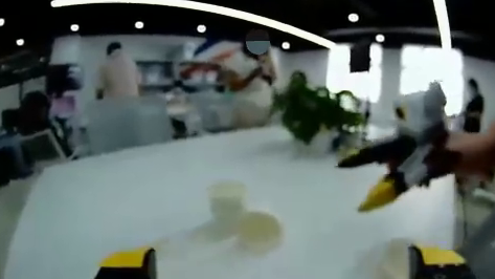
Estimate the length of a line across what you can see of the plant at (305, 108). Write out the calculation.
Real span ≈ 32.6 cm
Edge pixels: (276, 96), (351, 127)
Span in the image = √((351 - 276)² + (127 - 96)²) = 81 px
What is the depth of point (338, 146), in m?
0.925
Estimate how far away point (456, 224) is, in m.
0.372
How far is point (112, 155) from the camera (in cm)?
78.8
